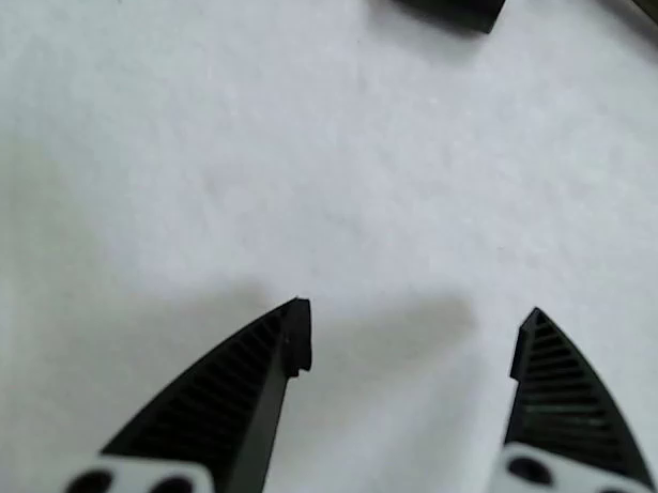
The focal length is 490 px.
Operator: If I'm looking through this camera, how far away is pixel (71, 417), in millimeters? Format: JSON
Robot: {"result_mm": 149}
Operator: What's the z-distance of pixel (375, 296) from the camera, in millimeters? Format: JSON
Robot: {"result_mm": 145}
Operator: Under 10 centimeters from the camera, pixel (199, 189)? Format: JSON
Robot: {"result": false}
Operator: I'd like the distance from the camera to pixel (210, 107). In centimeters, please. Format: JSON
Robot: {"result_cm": 14.9}
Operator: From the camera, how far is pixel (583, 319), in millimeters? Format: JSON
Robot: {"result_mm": 140}
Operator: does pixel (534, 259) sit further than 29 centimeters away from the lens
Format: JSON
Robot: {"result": false}
